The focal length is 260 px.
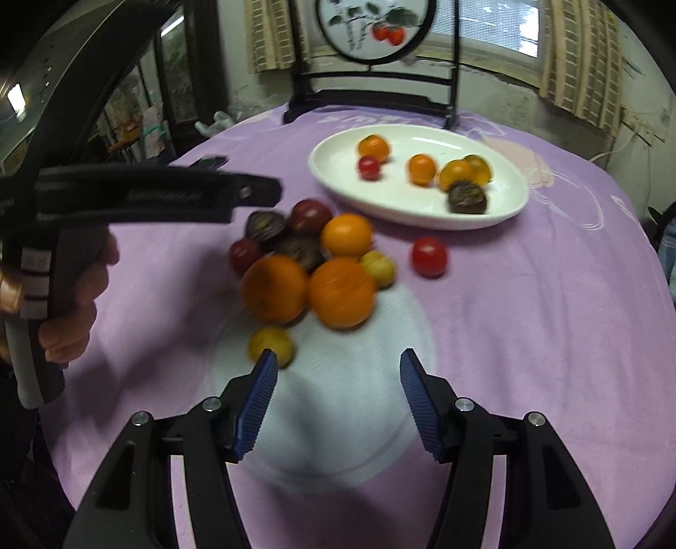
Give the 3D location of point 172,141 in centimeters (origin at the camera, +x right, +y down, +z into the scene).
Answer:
(-124.7, -109.2, 141.3)

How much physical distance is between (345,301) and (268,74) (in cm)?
152.2

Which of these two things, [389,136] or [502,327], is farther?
[389,136]

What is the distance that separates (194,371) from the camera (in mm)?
158

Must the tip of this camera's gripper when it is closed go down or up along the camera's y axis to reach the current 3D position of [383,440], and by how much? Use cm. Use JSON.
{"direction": "down", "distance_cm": 4.9}

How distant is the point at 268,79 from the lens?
3.450 feet

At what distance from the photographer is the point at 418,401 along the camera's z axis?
8.9 cm

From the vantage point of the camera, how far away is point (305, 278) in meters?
0.17

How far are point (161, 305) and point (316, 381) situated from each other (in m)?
0.16

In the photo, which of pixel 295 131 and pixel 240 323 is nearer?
pixel 240 323

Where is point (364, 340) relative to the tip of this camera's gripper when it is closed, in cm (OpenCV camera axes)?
(1.5, -0.2, 3.9)

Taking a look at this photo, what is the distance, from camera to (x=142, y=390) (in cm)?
14.7

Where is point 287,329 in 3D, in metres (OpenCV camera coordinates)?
(-0.036, 0.029, 0.177)

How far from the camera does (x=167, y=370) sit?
0.520ft

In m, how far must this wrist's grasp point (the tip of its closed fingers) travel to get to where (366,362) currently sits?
0.04

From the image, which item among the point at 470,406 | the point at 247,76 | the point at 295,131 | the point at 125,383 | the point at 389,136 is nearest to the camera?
the point at 470,406

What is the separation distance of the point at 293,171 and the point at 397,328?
9.90 inches

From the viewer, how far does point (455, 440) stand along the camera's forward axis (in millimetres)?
60

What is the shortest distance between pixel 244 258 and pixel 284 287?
0.06 metres

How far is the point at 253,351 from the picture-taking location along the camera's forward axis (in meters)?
0.15

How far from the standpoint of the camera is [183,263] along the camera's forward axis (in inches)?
8.97

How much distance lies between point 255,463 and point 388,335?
0.12m

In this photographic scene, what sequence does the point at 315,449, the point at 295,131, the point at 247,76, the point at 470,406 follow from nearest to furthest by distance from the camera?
the point at 470,406 → the point at 315,449 → the point at 295,131 → the point at 247,76

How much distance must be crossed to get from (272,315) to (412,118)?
49.0 centimetres

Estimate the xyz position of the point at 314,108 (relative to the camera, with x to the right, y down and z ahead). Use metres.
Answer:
(-0.062, -0.448, 0.534)

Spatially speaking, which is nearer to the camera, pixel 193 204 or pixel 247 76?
pixel 193 204

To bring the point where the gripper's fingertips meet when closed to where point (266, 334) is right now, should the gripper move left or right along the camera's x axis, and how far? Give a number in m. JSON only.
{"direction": "left", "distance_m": 0.046}
